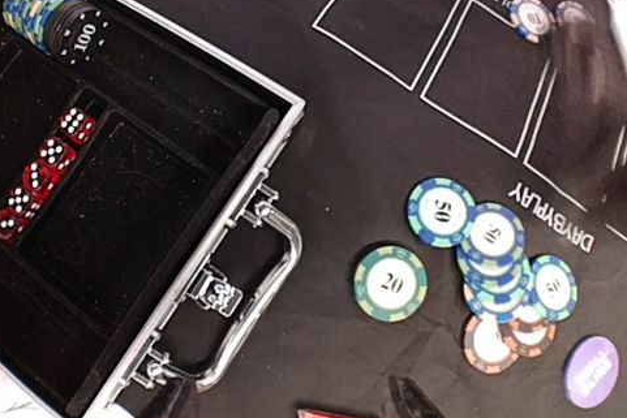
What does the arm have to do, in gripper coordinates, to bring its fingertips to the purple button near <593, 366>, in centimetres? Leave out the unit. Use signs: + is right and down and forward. (19.1, 11.7, 8.2)
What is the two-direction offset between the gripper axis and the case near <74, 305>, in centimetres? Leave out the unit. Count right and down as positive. (-11.0, 6.0)
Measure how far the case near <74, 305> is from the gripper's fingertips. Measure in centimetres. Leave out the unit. 15.4
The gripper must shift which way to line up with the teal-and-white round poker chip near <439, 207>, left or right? right
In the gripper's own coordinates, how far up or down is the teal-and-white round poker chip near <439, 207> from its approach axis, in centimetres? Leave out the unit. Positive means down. 3.2
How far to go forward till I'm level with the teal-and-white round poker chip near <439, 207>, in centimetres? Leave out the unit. 14.3
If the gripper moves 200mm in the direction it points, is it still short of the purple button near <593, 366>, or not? Nope
